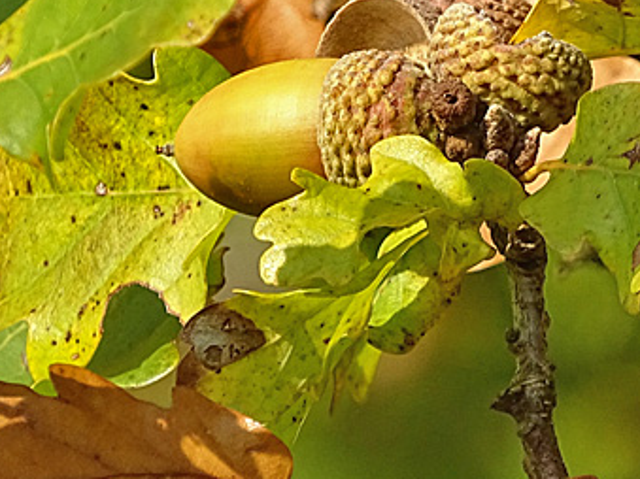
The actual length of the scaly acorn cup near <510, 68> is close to 0.7 inches.
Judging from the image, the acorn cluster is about 1.7 inches long.
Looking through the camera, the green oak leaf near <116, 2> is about 8.6 inches away.
